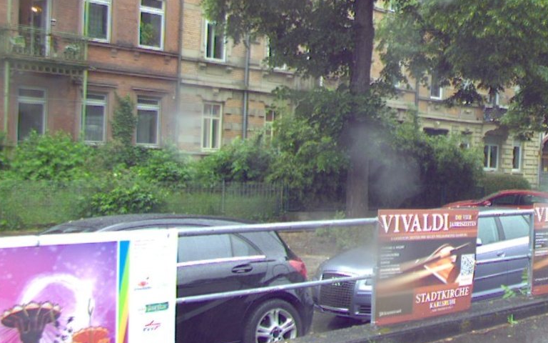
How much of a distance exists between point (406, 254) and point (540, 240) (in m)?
1.77

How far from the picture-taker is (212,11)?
56.4 feet

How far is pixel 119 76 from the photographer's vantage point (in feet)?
87.8

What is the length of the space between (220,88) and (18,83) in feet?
25.0

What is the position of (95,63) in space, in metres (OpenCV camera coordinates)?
(-6.28, -3.71, 26.23)

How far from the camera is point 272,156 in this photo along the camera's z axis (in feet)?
77.7

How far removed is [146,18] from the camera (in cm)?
2979

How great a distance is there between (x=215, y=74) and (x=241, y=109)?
1.79 meters

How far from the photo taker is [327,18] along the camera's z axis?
54.3ft

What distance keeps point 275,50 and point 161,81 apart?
11.8 m

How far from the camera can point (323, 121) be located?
1590 cm

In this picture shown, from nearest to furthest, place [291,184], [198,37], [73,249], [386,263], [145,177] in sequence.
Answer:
1. [73,249]
2. [386,263]
3. [291,184]
4. [145,177]
5. [198,37]

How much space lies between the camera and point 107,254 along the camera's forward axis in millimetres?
4055

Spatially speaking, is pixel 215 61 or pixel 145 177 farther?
pixel 215 61

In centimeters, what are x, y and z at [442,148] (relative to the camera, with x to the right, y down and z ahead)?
(646, -83, 2662)

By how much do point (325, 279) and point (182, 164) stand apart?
16368mm

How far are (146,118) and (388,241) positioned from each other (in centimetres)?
2391

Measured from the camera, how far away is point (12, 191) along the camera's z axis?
69.0 ft

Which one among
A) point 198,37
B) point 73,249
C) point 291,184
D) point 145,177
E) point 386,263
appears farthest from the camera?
point 198,37

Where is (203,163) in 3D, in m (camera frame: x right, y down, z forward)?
(-2.59, -0.30, 27.07)

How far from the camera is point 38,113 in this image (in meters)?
26.1

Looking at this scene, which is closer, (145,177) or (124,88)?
(145,177)

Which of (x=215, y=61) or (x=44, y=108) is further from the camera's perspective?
(x=215, y=61)
